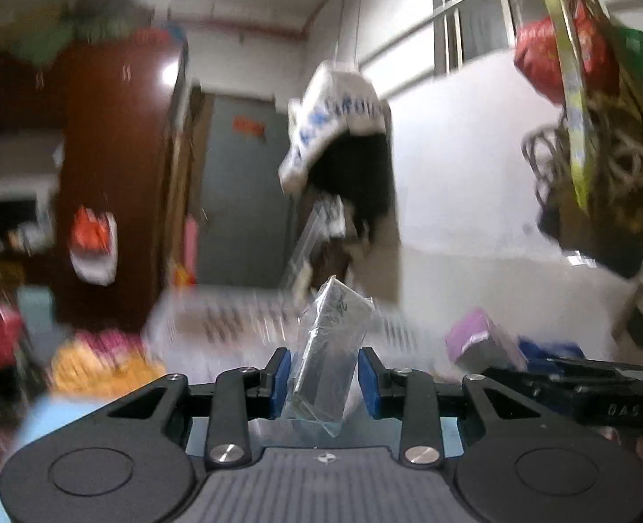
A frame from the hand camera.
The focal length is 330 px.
Input: closer one? the spot at (233,69) / the spot at (463,24)
A. the spot at (233,69)
B. the spot at (463,24)
Output: B
Input: What distance is there between the spot at (491,69) and the spot at (134,40)?
A. 14 feet
B. 2 feet
C. 4 feet
D. 8 feet
Output: D
Input: How much distance separates the camera from the spot at (107,187)?
A. 16 feet
B. 4 feet
C. 10 feet
D. 6 feet
Output: D
Input: Tell me the depth offset from the spot at (491,69) to the spot at (322,211). Report lengths in feet. Roughly is fine.
Output: 3 feet
Input: Find the distance between the spot at (134,40) and the camera.
A. 11 feet
B. 6 feet
C. 20 feet
D. 3 feet
Output: B
